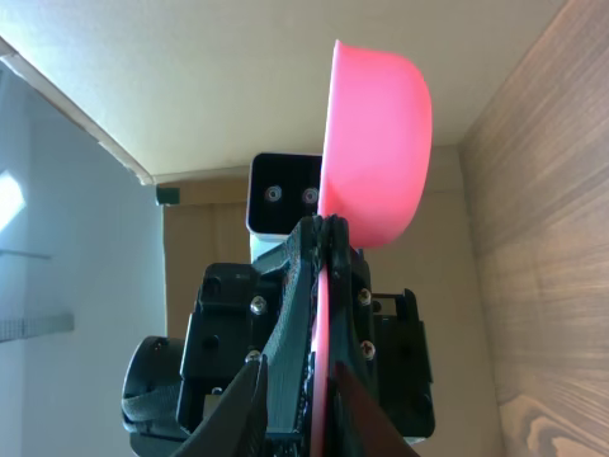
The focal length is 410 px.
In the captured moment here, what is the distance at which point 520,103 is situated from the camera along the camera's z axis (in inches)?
27.22

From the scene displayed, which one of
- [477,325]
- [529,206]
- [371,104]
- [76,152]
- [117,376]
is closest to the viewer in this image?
[371,104]

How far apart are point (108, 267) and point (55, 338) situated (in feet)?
1.567

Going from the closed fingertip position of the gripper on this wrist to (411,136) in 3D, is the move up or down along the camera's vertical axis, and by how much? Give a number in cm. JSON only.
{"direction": "up", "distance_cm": 6.5}

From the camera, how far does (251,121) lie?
2.548 feet

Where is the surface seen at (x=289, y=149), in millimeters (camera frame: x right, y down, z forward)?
(-33, -175, 910)

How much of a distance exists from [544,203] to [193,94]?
58.7 centimetres

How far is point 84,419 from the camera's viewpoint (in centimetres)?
215.6

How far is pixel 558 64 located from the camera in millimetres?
575

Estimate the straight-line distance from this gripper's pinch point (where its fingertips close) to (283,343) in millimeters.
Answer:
15

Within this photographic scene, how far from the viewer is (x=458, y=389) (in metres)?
0.909

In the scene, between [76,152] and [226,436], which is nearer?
[226,436]

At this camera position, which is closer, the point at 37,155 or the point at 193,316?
the point at 193,316

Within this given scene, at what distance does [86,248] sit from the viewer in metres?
2.284

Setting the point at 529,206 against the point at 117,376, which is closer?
the point at 529,206

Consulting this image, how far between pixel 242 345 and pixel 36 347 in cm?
257.2

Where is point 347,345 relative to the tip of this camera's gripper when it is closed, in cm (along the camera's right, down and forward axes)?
(1.3, -0.5, 1.1)

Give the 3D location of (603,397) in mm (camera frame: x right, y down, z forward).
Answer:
(393, 223, 542)

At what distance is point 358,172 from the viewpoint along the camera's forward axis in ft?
0.427

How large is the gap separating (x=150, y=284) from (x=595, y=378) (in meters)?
2.098

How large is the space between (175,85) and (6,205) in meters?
1.613

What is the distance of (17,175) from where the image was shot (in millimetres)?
2257

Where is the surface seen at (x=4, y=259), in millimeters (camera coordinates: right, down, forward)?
(-1577, 163, 2115)

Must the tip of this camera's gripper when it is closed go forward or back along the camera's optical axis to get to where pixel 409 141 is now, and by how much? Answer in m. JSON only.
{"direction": "forward", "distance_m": 0.040}

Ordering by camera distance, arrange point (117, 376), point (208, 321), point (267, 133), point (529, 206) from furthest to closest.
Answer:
1. point (117, 376)
2. point (267, 133)
3. point (529, 206)
4. point (208, 321)

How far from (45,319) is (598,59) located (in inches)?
102.03

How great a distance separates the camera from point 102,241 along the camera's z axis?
2286 mm
